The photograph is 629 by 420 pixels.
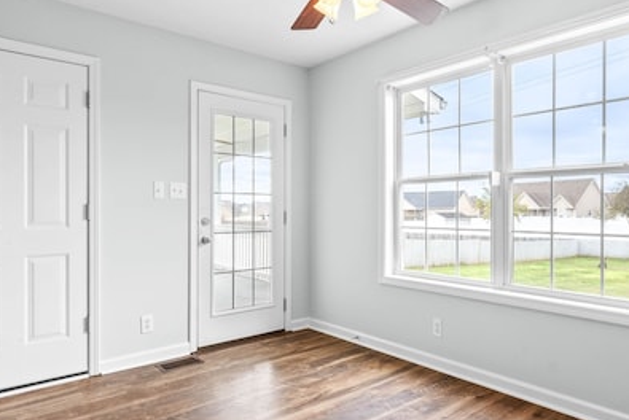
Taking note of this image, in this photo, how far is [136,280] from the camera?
345cm

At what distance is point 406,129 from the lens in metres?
3.63

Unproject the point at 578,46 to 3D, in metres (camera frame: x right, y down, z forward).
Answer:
(1.55, -0.96, 2.54)

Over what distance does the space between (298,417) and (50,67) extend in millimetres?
2717

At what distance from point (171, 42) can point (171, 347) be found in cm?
237

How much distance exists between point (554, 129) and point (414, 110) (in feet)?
3.85

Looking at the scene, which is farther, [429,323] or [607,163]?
[429,323]

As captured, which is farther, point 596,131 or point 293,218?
point 293,218

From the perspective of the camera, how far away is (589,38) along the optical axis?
8.13 feet

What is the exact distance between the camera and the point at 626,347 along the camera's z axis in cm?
224

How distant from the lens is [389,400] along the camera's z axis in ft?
8.98

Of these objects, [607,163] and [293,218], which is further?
[293,218]

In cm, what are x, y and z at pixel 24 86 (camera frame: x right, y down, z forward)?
(-183, -79, 301)

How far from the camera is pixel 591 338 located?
93.7 inches

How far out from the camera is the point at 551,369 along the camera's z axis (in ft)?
8.38

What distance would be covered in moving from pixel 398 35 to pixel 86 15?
7.39 ft

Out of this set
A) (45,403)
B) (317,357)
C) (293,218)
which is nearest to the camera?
(45,403)

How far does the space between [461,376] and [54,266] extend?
9.21 feet

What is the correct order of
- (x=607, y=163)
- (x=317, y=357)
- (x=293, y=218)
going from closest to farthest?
(x=607, y=163) < (x=317, y=357) < (x=293, y=218)

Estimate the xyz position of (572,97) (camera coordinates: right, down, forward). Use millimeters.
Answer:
(1529, -665, 2567)

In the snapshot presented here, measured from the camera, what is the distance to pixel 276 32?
3.53 metres

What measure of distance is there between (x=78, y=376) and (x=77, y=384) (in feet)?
0.30

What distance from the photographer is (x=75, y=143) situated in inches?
125
